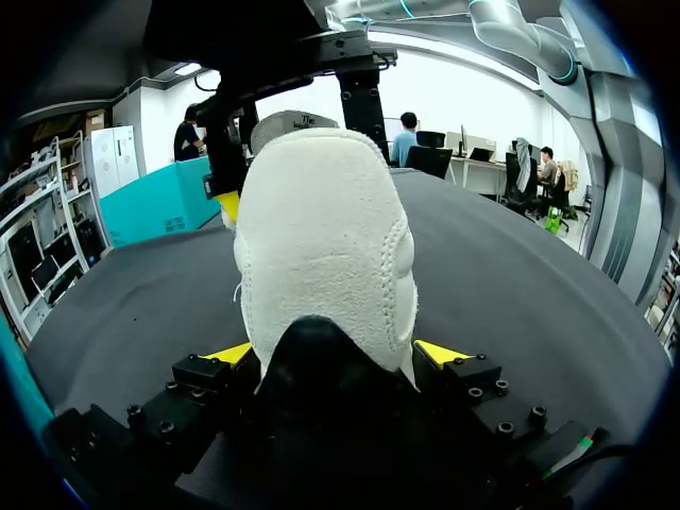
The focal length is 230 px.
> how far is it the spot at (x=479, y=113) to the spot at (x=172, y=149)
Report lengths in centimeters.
497.0
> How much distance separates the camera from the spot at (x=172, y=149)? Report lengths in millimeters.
2515
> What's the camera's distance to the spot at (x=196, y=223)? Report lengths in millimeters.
370
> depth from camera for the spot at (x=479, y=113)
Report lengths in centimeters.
251.4
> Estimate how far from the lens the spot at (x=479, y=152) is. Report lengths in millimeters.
2413
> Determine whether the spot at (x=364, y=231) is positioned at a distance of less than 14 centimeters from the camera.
Yes
